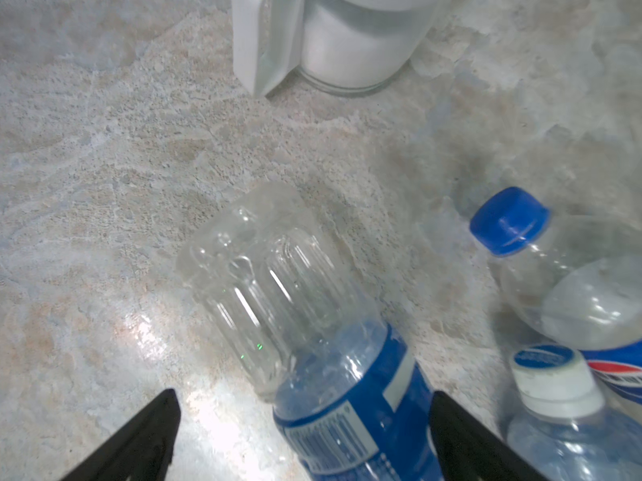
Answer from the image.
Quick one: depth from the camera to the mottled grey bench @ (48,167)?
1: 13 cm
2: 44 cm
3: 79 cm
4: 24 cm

1: 13 cm

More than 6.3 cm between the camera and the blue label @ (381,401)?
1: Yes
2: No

1: Yes

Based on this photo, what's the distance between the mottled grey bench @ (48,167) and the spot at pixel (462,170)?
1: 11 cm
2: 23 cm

2: 23 cm

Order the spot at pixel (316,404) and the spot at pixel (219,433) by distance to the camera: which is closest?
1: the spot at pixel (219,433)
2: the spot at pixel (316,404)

2: the spot at pixel (316,404)

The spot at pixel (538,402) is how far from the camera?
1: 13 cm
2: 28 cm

1: 13 cm

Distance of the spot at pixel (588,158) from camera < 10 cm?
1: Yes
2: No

2: No

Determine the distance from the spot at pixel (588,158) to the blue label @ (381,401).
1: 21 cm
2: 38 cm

1: 21 cm

